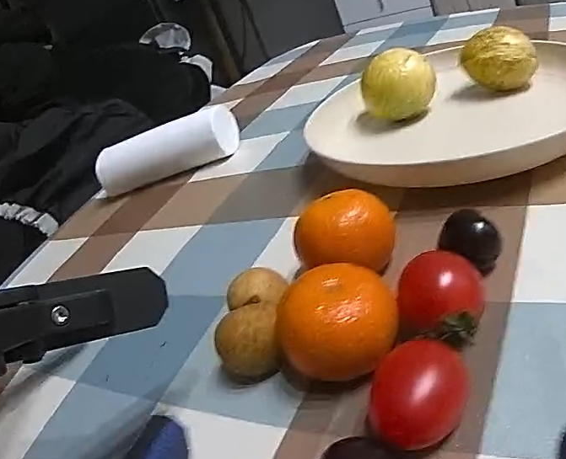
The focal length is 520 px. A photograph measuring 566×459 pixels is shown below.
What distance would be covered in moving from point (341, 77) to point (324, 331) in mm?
395

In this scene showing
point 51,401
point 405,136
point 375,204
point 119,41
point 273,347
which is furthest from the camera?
point 119,41

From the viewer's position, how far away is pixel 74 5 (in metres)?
2.132

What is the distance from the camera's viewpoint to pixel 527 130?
10.63 inches

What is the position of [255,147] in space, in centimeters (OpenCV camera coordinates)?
(-2.3, -6.6, 41.7)

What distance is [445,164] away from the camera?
8.72 inches

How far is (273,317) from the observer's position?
0.618 feet

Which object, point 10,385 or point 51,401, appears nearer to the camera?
point 51,401

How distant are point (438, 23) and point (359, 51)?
11.0 cm

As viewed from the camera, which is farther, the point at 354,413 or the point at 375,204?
the point at 375,204

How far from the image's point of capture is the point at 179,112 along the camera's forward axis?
0.866 m

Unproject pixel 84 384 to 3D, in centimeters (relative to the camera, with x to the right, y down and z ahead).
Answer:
(-10.1, 7.3, 23.8)

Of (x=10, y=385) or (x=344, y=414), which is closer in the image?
(x=344, y=414)

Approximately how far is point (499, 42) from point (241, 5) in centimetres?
227.7

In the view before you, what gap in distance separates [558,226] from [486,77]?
0.157 m

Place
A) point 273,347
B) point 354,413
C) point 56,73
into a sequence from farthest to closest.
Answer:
point 56,73 > point 273,347 > point 354,413

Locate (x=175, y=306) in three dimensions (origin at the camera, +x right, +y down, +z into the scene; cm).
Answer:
(-5.6, 3.9, 26.2)

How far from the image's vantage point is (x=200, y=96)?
0.962 metres

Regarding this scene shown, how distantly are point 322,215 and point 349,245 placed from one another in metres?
0.017

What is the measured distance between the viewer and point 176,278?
0.287 meters

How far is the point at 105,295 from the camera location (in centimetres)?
14.6

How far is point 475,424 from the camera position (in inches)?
5.44

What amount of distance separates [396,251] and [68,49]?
2.718ft
